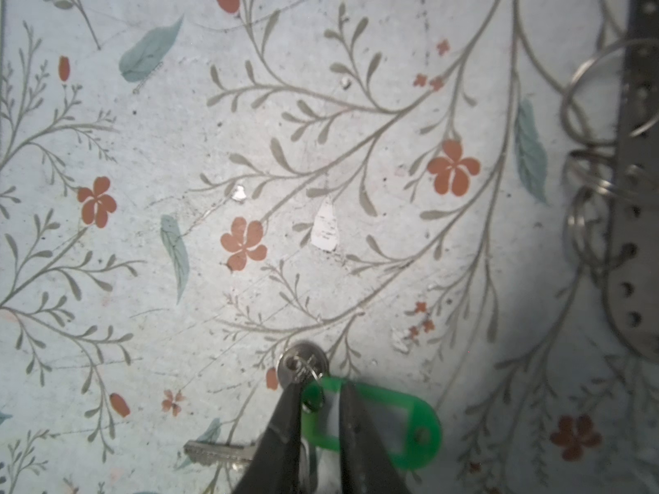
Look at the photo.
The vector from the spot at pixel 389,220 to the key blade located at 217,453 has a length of 11 centimeters.
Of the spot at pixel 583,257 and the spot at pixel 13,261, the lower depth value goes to the spot at pixel 583,257.
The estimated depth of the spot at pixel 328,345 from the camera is 10 centimeters.
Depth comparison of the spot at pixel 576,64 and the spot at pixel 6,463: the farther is the spot at pixel 6,463.
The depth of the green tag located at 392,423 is 10 centimeters.
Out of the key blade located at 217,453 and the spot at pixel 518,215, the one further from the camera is the key blade located at 217,453.
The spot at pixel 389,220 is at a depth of 9 centimeters.
